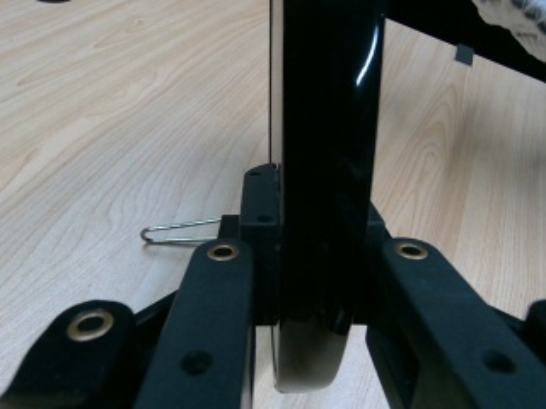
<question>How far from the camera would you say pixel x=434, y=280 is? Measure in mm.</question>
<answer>69 mm.</answer>
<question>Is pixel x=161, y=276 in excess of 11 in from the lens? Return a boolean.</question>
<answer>False</answer>
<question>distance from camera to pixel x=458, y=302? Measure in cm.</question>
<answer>6.3 cm.</answer>
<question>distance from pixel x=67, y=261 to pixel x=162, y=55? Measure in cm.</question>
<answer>21.3 cm.</answer>
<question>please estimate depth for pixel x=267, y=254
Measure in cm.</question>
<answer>8.5 cm.</answer>
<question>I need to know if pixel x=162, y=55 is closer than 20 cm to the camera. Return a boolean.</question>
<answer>False</answer>
